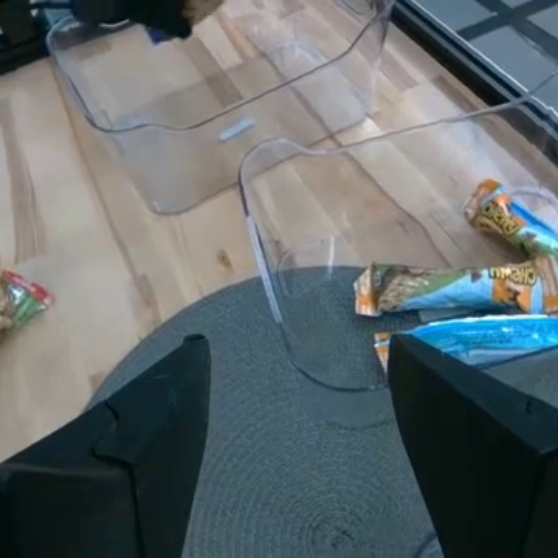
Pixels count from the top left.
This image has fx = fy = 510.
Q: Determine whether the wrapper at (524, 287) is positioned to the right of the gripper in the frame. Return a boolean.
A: True
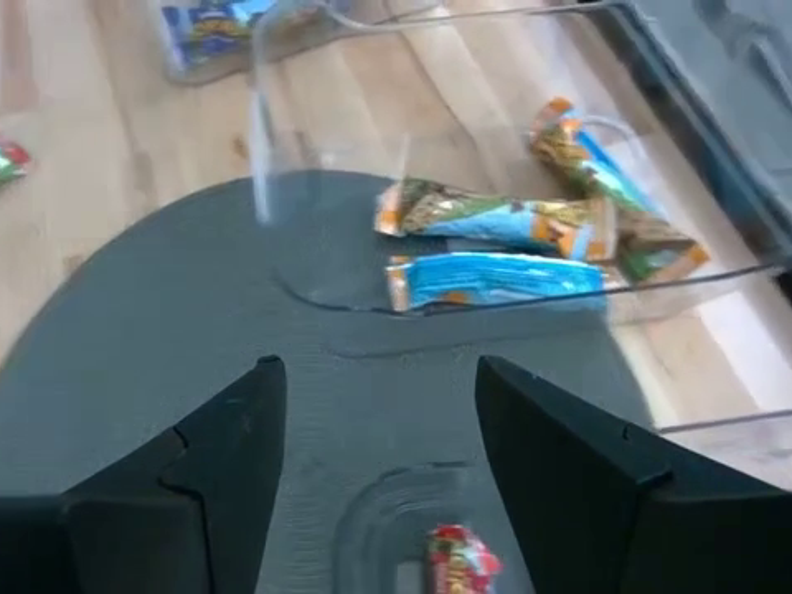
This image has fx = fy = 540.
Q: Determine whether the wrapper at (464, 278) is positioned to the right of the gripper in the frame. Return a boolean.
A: True
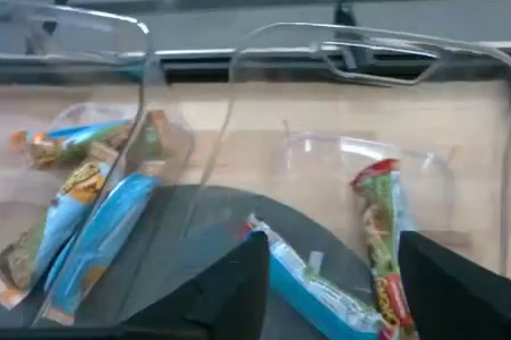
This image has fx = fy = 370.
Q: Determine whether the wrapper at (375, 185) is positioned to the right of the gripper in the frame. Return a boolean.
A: True
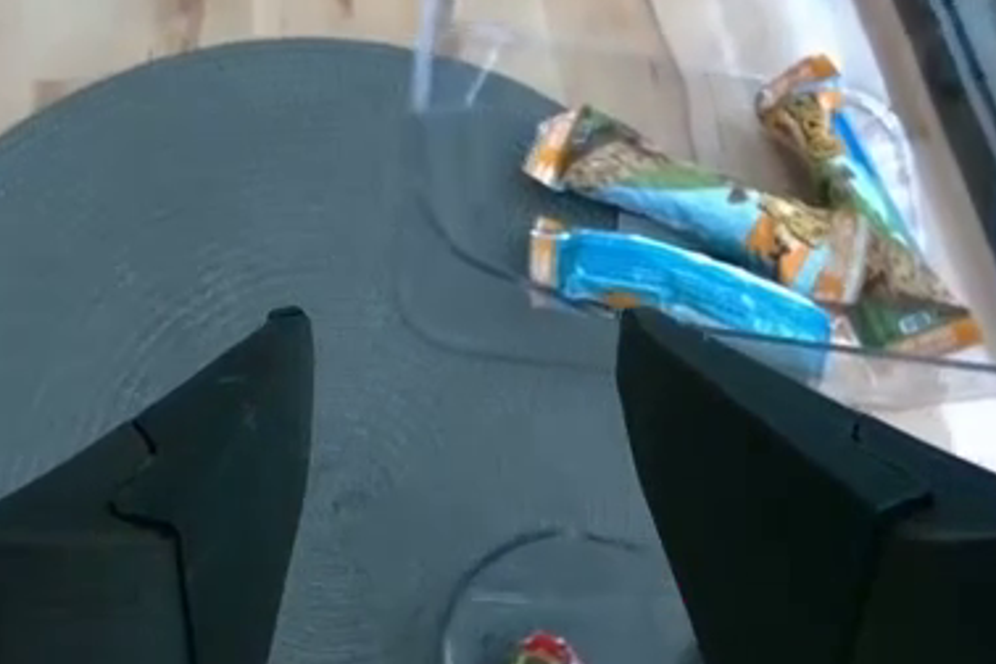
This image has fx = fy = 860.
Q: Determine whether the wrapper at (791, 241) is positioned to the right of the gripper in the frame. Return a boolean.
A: True
